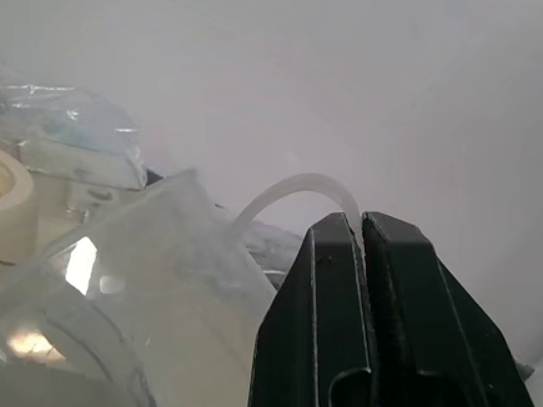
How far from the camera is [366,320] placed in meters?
0.066

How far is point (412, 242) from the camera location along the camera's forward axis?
0.078 meters

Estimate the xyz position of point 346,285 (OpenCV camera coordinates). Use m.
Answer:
(0.011, 0.012, 0.070)

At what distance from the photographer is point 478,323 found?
0.215 feet

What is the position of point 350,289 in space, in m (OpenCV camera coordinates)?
(0.011, 0.012, 0.069)

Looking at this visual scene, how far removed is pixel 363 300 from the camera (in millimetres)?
68

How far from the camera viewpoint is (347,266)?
73mm

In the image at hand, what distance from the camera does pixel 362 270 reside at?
0.074m

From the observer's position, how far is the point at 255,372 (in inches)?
2.51

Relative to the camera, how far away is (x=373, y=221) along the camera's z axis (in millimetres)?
88

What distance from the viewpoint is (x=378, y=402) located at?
6.4cm

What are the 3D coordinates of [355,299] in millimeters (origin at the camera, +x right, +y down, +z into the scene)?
(12, 13, 68)
